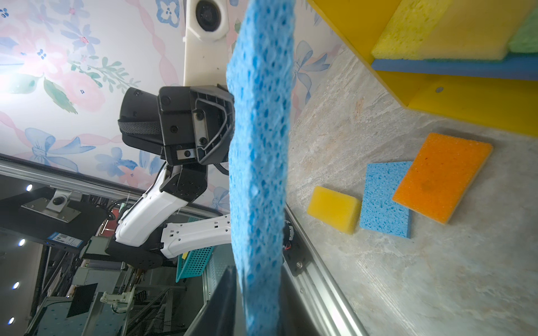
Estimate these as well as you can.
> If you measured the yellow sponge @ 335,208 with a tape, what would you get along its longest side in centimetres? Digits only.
10.9
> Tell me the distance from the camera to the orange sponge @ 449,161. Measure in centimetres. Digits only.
27.3
